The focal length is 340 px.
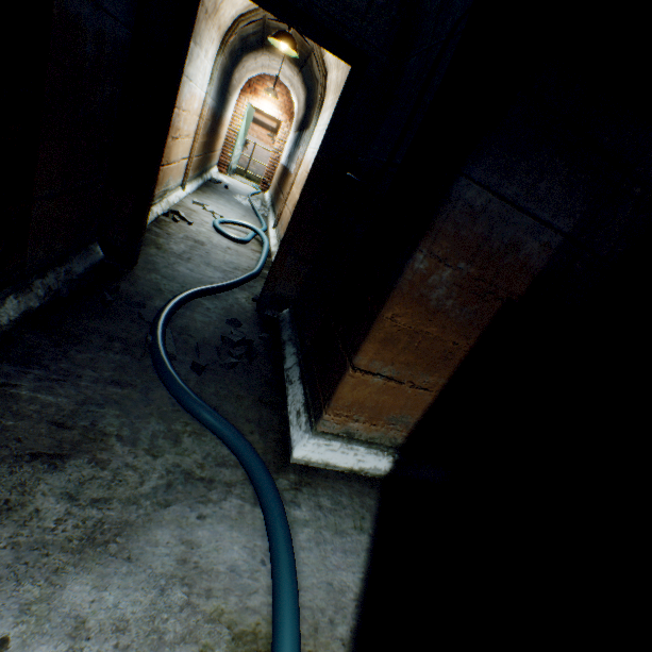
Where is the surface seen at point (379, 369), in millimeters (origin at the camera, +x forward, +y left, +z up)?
(1760, -276, -228)

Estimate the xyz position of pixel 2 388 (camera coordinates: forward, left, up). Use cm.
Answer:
(149, 140, -27)

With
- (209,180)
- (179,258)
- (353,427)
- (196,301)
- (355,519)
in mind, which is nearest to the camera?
(355,519)

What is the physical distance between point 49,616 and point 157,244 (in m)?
3.31

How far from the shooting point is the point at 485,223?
1.48m

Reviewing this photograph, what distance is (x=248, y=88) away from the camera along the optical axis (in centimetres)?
981

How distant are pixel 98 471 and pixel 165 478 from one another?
251 millimetres

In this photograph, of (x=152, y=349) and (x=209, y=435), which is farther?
(x=152, y=349)

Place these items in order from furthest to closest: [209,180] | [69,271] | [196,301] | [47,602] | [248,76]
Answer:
[248,76], [209,180], [196,301], [69,271], [47,602]

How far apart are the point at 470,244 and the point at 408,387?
31.6 inches

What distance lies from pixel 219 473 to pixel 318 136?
16.3 feet

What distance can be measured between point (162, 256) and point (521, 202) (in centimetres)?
314

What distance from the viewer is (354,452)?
1.96m

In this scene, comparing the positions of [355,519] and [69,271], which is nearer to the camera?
[355,519]

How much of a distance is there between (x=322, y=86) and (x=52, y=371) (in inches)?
224

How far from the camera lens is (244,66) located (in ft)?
25.8

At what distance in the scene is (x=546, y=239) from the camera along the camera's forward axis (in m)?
1.57

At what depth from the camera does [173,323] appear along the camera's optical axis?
2480 mm

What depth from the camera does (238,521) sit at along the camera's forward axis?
1428 millimetres

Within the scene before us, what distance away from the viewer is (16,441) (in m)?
1.32

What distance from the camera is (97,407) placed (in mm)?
1608

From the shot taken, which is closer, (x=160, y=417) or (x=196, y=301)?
(x=160, y=417)

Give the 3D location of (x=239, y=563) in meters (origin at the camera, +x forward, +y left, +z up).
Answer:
(1.29, 0.33, -0.91)
